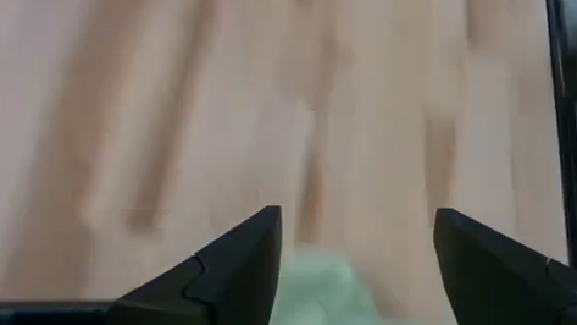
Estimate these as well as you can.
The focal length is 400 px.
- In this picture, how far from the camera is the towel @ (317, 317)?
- 27.1 cm
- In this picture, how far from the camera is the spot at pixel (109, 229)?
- 26.8 cm
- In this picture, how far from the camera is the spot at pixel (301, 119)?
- 31.2 cm
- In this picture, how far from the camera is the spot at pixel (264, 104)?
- 31.0 cm
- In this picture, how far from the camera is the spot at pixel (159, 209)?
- 27.6 cm
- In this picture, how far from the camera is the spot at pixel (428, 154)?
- 32.1 cm
